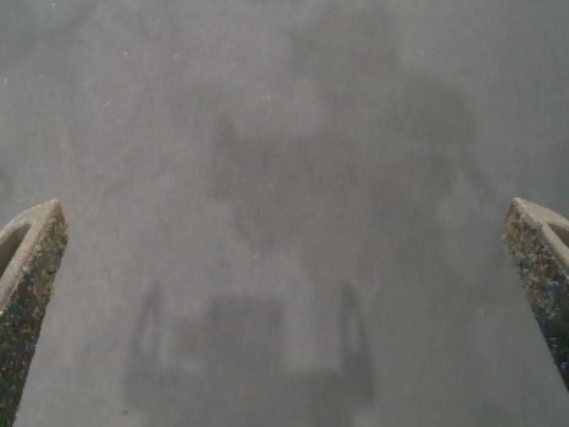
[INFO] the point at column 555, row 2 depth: 0.34 metres.
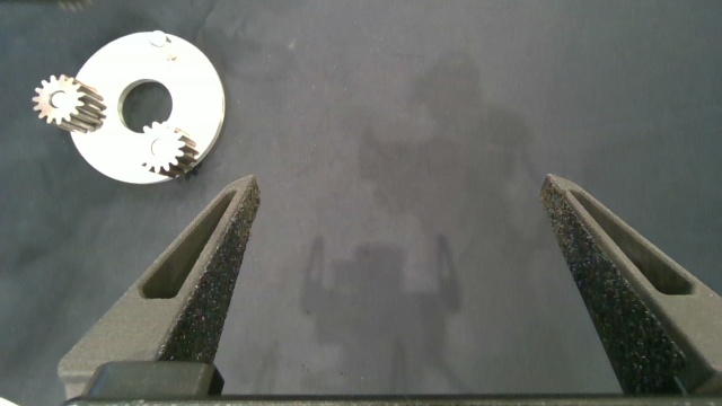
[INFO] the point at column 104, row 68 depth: 0.33 metres.
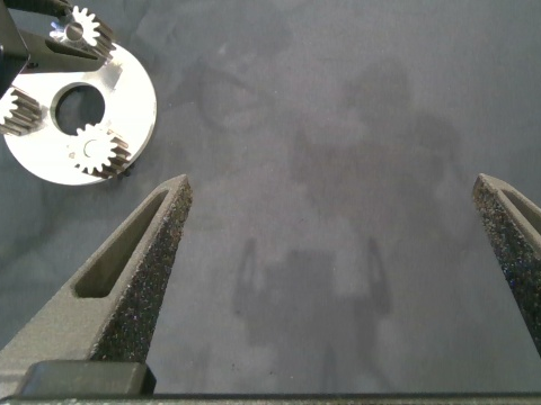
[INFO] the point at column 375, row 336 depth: 0.30 metres.
